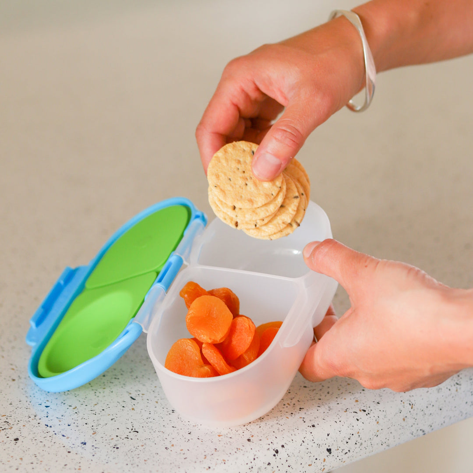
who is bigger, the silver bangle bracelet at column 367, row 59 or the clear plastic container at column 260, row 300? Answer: The clear plastic container
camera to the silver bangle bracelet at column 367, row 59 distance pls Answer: Approximately 21.9 inches
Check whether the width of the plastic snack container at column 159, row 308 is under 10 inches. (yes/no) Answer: Yes
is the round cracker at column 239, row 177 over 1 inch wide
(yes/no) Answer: Yes
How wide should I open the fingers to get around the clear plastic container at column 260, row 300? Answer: Approximately 3.6 inches
